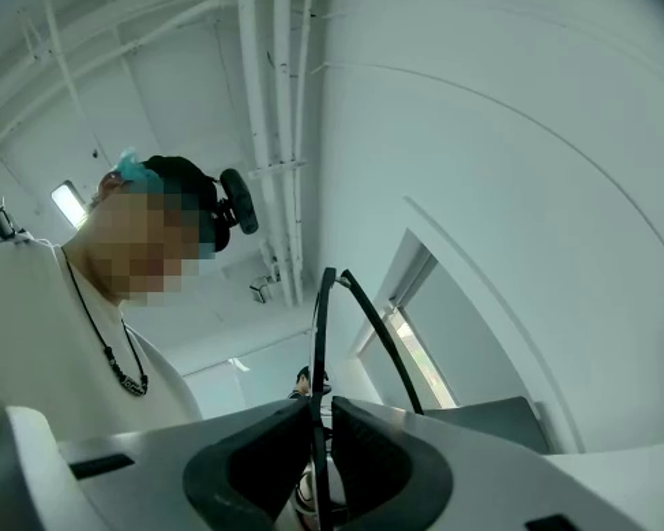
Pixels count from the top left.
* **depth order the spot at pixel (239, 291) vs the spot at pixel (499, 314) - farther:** spot at pixel (239, 291)
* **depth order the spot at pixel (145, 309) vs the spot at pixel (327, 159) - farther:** spot at pixel (145, 309)
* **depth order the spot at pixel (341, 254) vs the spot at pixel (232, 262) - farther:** spot at pixel (232, 262)
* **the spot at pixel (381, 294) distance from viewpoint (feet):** 4.5
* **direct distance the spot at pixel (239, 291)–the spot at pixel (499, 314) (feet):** 10.0
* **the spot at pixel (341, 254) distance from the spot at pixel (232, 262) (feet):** 6.2
